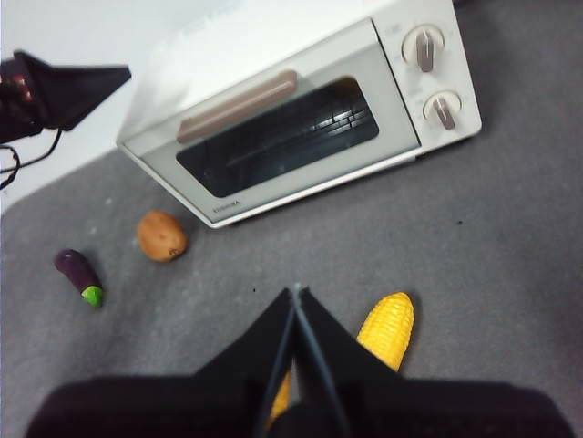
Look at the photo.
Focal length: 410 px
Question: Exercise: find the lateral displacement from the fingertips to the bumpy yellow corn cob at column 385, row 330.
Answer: right: 2.9in

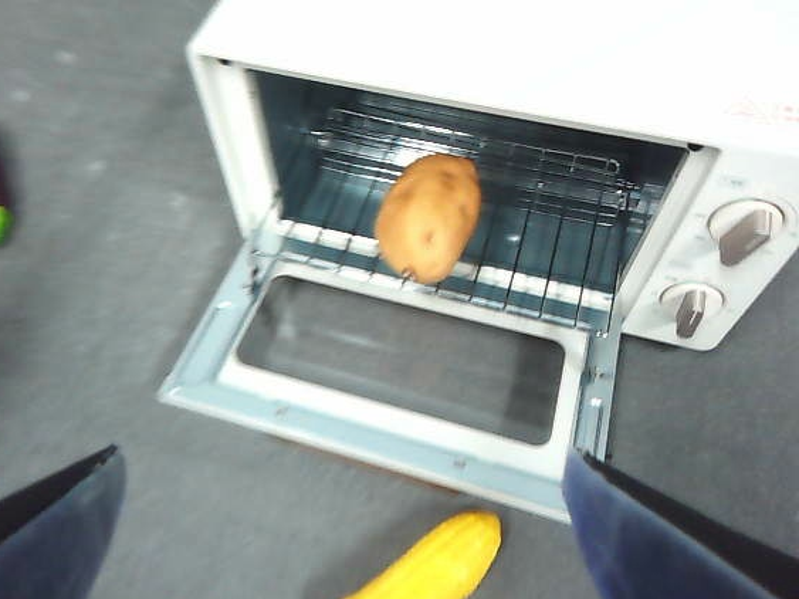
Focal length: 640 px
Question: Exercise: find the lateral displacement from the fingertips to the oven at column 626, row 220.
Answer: right: 8.1in

